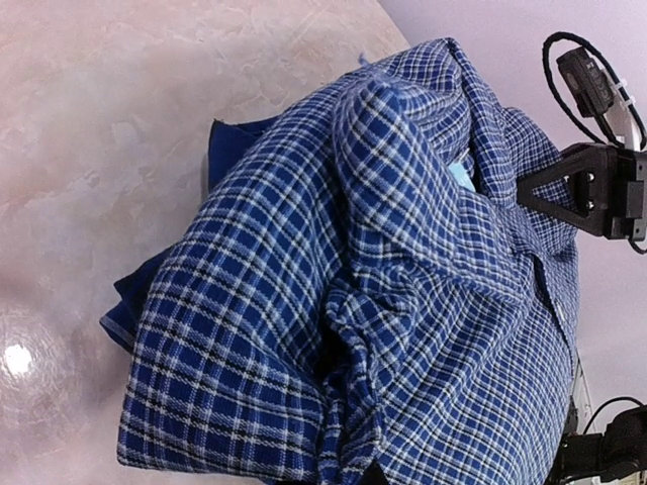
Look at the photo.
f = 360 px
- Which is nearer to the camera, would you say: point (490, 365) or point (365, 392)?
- Point (365, 392).
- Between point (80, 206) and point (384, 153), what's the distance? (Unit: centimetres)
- 13.6 centimeters.
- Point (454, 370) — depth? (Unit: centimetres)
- 10.8 centimeters.
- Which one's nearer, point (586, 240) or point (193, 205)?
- Point (193, 205).
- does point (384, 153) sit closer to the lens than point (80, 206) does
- Yes.
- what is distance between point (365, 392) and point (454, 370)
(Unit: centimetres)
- 4.6 centimeters.
